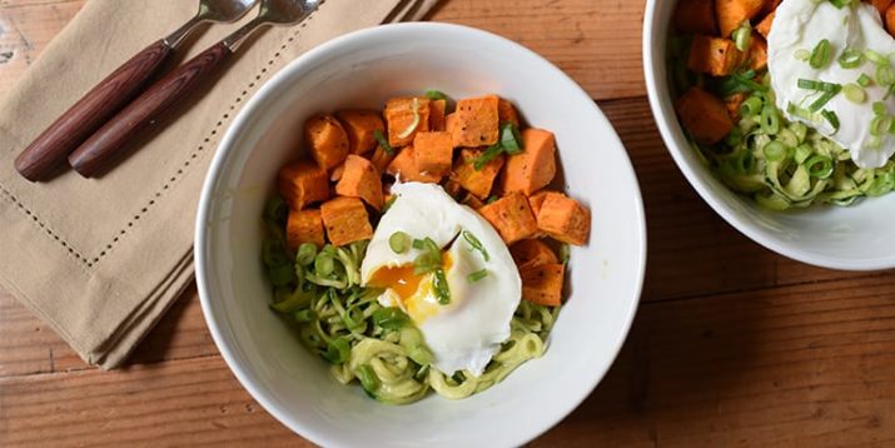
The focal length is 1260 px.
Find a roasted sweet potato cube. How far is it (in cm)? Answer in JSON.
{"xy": [531, 163], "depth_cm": 53.2}
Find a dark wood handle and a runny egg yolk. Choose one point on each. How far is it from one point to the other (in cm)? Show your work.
Dark wood handle: pixel (144, 112), depth ≈ 55.7 cm
Runny egg yolk: pixel (412, 288), depth ≈ 53.2 cm
Offset in the image plane ≈ 14.2 cm
Depth offset = 55.7 - 53.2 = 2.5 cm
Straight-line distance = √(offset in the image plane² + depth offset²) = √(14.2² + 2.5²) = 14.4 cm
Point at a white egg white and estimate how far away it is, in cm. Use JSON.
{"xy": [468, 298], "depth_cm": 52.8}
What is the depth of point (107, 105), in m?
0.557
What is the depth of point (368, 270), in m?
0.528
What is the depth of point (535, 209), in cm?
53.6
